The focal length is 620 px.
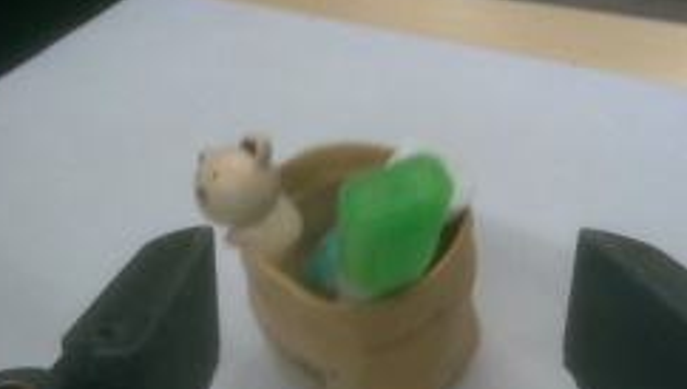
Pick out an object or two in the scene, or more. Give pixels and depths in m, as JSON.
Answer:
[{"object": "marker", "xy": [384, 228], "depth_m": 0.154}, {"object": "holder", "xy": [376, 344], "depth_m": 0.178}]

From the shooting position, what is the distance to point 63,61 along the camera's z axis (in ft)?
1.60

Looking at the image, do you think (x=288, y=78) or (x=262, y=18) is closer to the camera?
(x=288, y=78)

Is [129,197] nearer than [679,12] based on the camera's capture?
Yes

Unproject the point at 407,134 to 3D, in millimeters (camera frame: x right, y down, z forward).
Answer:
(35, -32, 342)

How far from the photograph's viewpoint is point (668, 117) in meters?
0.31

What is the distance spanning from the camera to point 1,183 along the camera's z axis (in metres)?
0.38

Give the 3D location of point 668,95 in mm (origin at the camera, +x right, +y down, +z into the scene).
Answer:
(170, -52, 327)

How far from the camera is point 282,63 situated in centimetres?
42.3

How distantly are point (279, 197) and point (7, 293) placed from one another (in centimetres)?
19.5

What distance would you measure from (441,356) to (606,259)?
11.7 centimetres

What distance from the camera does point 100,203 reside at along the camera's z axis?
347mm

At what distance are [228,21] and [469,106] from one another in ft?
0.74

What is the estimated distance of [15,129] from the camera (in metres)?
0.42

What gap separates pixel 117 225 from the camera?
33.0 cm

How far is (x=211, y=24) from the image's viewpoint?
1.603ft

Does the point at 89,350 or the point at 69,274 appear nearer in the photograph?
the point at 89,350

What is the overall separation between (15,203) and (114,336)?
0.34 metres
